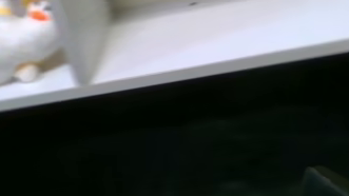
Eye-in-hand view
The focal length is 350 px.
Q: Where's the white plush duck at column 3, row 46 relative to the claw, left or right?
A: Left
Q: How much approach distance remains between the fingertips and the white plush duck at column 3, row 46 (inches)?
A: Approximately 8.9 in
